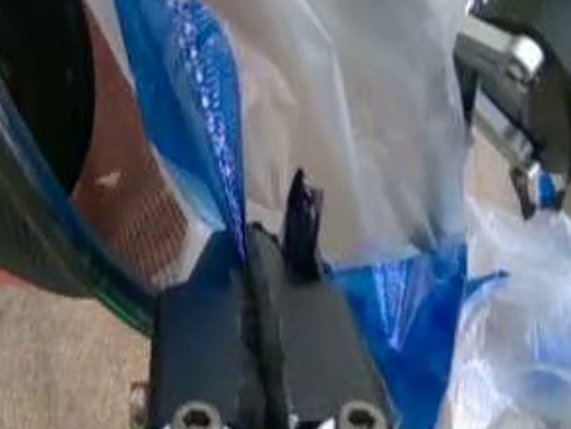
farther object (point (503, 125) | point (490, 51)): point (503, 125)
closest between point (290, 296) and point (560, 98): point (290, 296)
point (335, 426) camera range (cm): 9
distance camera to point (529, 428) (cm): 72
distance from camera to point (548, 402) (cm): 71
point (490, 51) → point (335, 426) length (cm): 16
